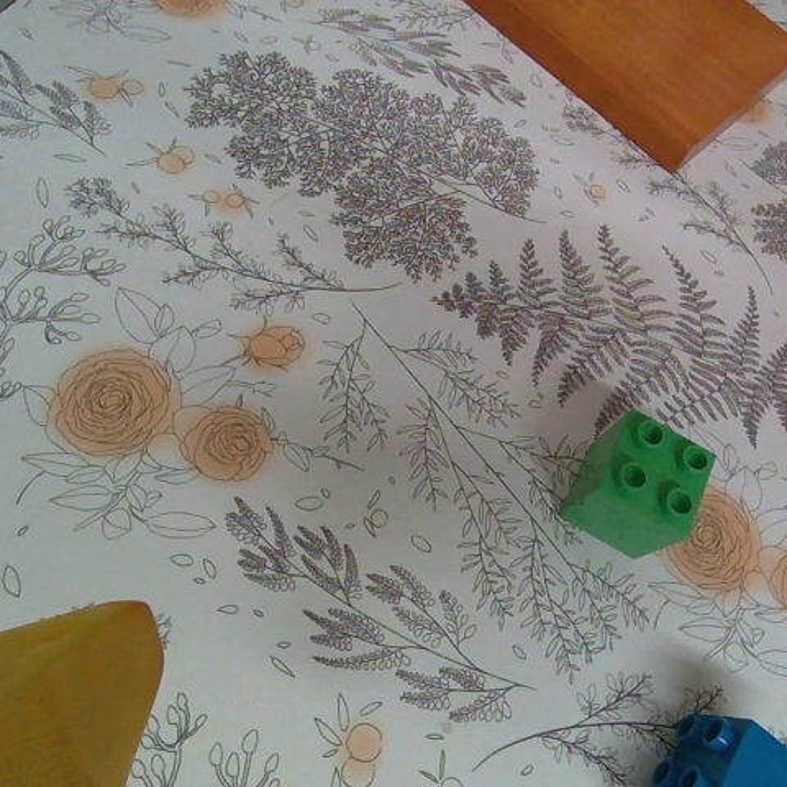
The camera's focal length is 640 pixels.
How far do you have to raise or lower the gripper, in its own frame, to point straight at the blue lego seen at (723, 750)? 10 centimetres down
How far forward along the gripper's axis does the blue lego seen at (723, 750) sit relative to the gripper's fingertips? approx. 5 centimetres
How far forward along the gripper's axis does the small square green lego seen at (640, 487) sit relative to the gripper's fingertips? approx. 9 centimetres
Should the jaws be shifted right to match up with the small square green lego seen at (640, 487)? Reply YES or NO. YES
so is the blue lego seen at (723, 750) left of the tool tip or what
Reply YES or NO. NO
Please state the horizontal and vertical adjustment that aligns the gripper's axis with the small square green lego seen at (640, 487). 5 centimetres right; 4 centimetres down
